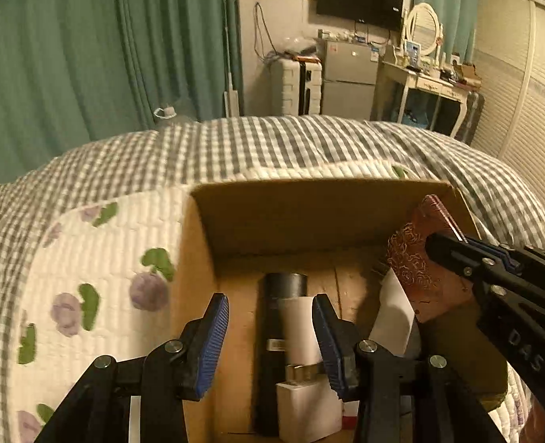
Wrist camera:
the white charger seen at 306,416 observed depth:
0.132 meters
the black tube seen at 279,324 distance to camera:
0.194 meters
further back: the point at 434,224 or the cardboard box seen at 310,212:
the cardboard box seen at 310,212
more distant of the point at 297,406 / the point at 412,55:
the point at 412,55
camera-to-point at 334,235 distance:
0.226 meters
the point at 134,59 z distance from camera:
1.393 meters
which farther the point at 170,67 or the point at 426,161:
the point at 170,67
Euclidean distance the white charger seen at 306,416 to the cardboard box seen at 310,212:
0.156 meters
